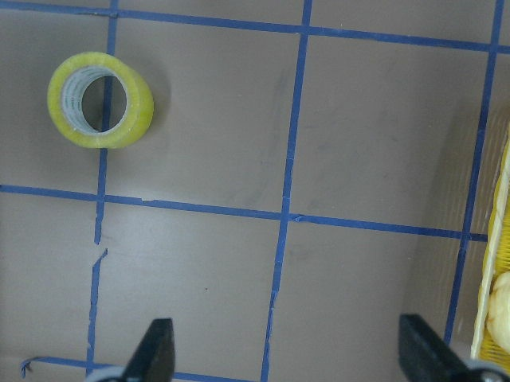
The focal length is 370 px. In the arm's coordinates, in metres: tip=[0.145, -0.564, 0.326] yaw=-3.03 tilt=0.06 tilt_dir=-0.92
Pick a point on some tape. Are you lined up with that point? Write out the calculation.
Tape: pixel (75, 75)
Spot straight below the gripper: (275, 225)
Error right in the picture ≈ -0.232 m
Error up in the picture ≈ 0.186 m
Picture right, in the arm's axes = (cos(yaw), sin(yaw)) = (cos(-3.03), sin(-3.03)) = (-0.994, -0.111)
Picture up, in the arm's axes = (-sin(yaw), cos(yaw)) = (0.111, -0.994)
Move = error right · picture right + error up · picture up = -0.232 · (-0.994, -0.111) + 0.186 · (0.111, -0.994) = (0.251, -0.159) m
New position = tip + move = (0.145, -0.564) + (0.251, -0.159) = (0.396, -0.723) m
Length of the move = √(0.251² + (-0.159)²) = 0.297 m
Lined up (within 0.02 m)? 0.297 ≥ 0.02, so no
